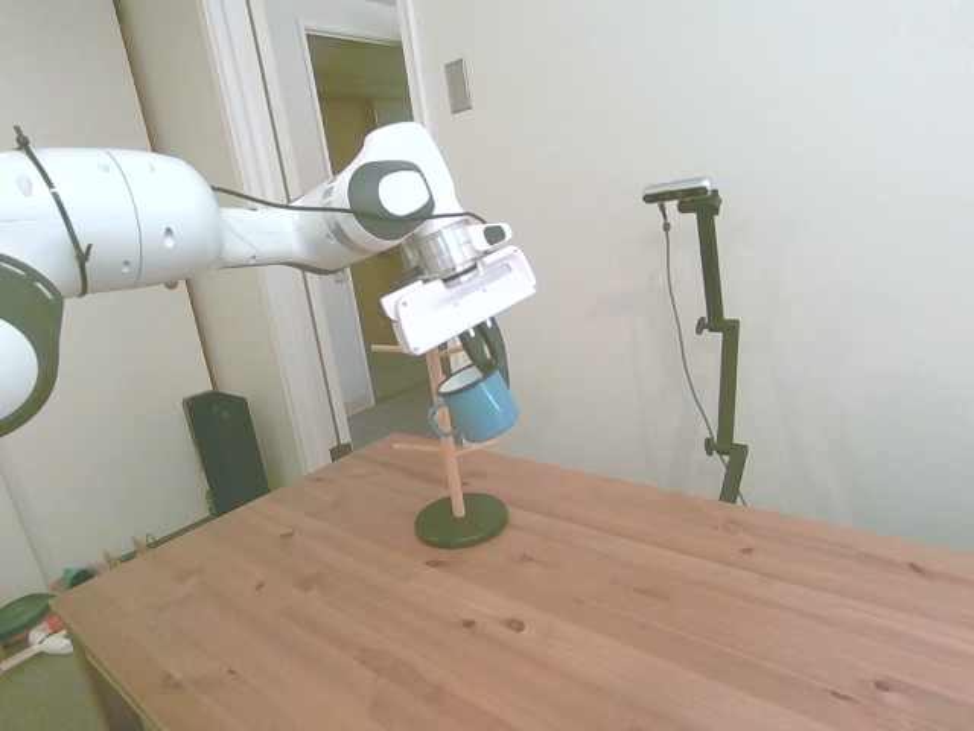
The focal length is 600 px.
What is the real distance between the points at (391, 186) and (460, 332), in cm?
20.4
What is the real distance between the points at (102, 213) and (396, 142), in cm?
32.7
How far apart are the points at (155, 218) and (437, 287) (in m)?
0.332
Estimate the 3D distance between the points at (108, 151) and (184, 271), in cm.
10.2
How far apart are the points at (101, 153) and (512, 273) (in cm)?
45.7
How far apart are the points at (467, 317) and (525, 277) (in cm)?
9.9
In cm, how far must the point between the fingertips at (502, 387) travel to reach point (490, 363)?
4.2
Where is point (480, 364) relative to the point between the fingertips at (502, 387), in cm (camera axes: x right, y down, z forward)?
-3.0, -3.0, -1.6
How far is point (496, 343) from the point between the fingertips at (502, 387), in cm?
6.1
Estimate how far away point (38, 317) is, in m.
0.378
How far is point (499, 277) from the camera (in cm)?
76.8
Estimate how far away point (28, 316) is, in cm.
37.1
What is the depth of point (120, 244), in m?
0.446
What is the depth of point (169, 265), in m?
0.483
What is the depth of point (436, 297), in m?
0.730
